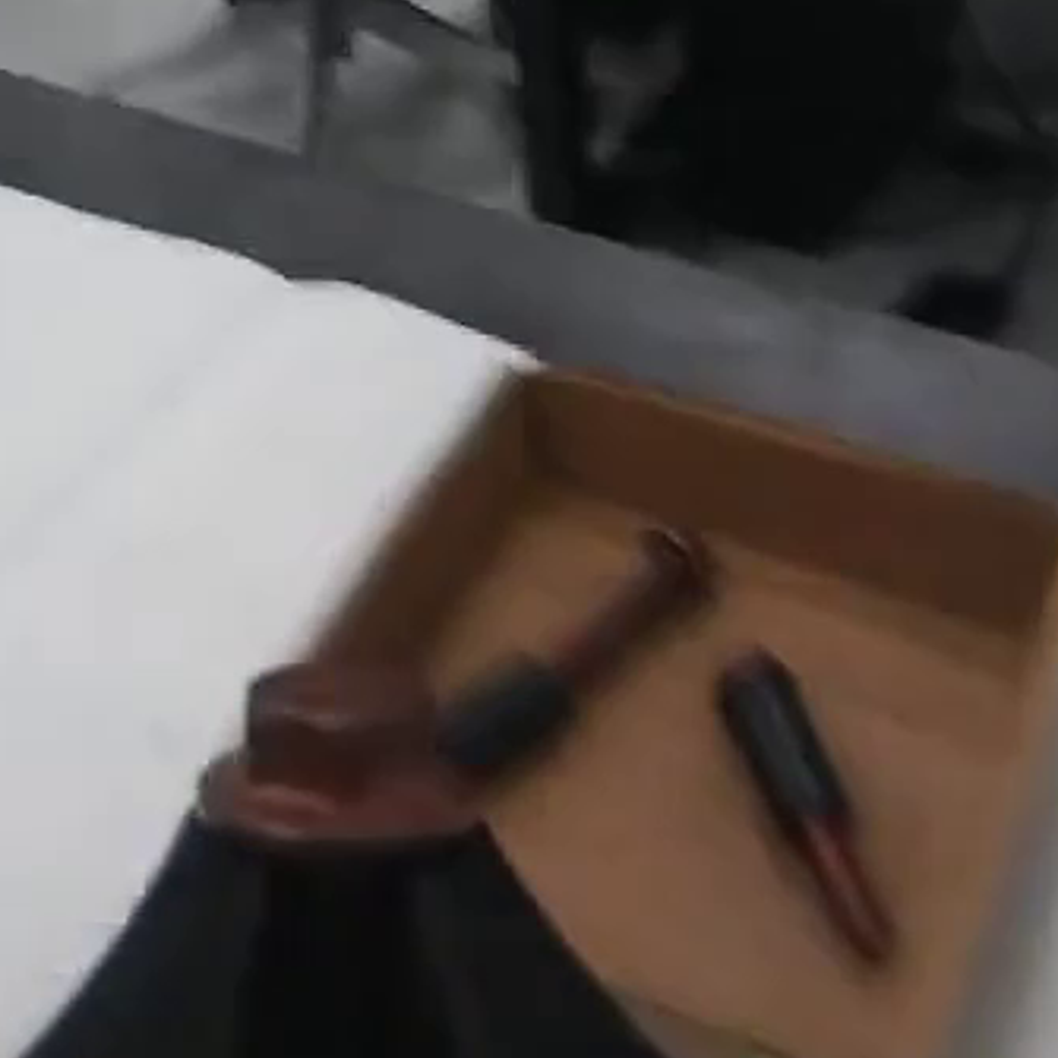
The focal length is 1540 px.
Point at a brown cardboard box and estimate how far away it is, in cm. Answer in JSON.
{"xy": [914, 592], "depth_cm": 40.4}
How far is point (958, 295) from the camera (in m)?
1.56
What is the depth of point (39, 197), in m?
0.60
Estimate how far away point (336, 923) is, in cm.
10.3
